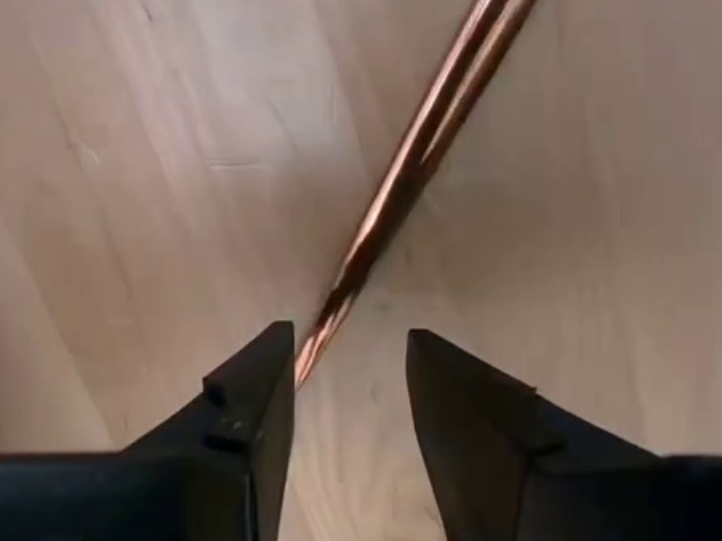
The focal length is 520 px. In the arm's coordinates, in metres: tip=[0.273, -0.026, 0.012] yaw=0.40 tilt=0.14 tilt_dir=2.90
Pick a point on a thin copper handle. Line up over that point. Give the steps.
Thin copper handle: pixel (417, 168)
Where the gripper would land: (367, 304)
Offset right in the picture ≈ 0.011 m
Offset up in the picture ≈ 0.037 m
Picture right, in the arm's axes = (cos(yaw), sin(yaw)) = (cos(0.40), sin(0.40)) = (0.921, 0.389)
Picture up, in the arm's axes = (-sin(yaw), cos(yaw)) = (-0.389, 0.921)
Move = offset right × picture right + offset up × picture up = 0.011 × (0.921, 0.389) + 0.037 × (-0.389, 0.921) = (-0.004, 0.038) m
Target = tip + move = (0.273, -0.026) + (-0.004, 0.038) = (0.269, 0.012) m
Length of the move = √((-0.004)² + 0.038²) = 0.038 m
Lined up before moving (within 0.02 m)? 0.038 ≥ 0.02, so no
